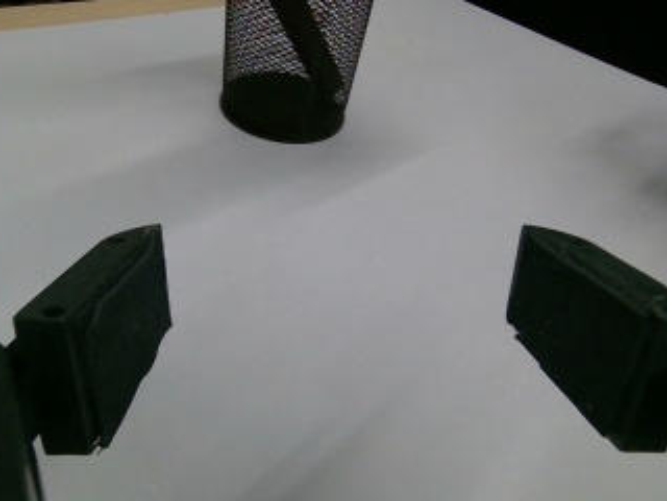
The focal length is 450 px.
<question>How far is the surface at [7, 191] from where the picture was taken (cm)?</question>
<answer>20.1 cm</answer>
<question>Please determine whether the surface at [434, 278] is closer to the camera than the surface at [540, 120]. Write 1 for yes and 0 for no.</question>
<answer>1</answer>
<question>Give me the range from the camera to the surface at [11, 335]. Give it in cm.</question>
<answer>15.3 cm</answer>
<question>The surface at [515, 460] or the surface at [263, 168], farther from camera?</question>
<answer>the surface at [263, 168]</answer>
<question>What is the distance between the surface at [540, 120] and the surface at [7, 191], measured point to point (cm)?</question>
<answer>37.2 cm</answer>
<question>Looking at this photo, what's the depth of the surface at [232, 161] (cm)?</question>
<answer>25.2 cm</answer>
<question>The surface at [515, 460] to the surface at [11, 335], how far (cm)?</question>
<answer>18.4 cm</answer>
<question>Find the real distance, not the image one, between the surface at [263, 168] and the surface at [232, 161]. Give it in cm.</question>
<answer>1.8 cm</answer>
